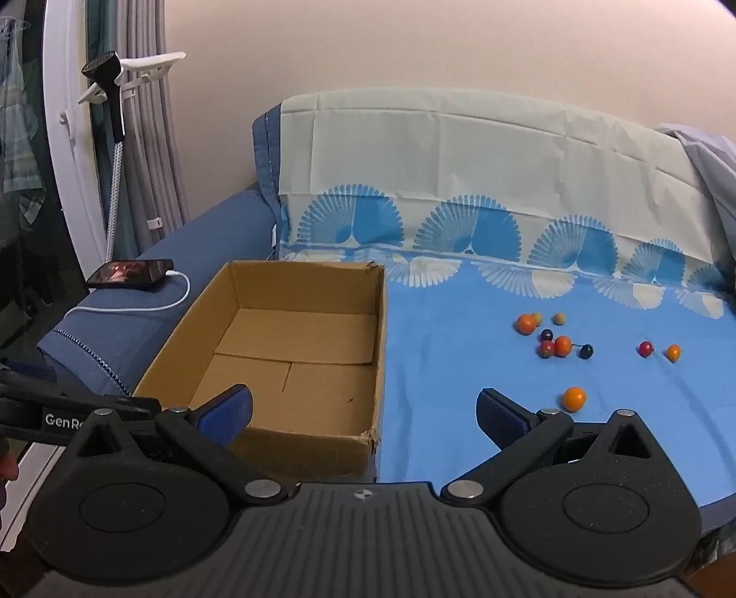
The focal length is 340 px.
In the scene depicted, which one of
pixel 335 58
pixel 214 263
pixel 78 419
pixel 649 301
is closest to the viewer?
pixel 78 419

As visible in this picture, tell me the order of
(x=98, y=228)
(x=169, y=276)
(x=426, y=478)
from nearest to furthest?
(x=426, y=478) → (x=169, y=276) → (x=98, y=228)

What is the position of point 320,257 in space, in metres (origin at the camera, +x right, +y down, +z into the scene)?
(-0.115, -0.130, 0.874)

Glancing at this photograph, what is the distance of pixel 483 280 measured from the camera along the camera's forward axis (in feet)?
2.505

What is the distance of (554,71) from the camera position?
0.682 m

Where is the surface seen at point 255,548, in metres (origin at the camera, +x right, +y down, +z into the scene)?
(-0.016, 0.036, 0.041)

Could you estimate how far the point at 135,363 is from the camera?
39.4cm

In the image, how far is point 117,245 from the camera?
0.842m

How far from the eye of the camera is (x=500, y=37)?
67.0cm

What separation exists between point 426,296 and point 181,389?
50.7cm

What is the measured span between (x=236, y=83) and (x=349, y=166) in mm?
526

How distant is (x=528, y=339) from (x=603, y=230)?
43.6 cm

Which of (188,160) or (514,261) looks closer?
(514,261)

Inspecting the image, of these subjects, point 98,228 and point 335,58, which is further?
point 98,228

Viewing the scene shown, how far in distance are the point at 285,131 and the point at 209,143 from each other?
40.3 centimetres

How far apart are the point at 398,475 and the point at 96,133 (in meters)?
1.182

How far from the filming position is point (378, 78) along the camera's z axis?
807 millimetres

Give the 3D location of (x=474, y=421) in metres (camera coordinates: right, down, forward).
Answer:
(0.156, 0.161, 0.455)

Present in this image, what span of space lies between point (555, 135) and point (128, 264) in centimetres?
97.1

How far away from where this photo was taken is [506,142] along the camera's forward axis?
713 millimetres

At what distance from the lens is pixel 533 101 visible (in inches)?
26.25

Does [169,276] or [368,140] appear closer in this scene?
[169,276]

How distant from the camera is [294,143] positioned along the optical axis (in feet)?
2.613
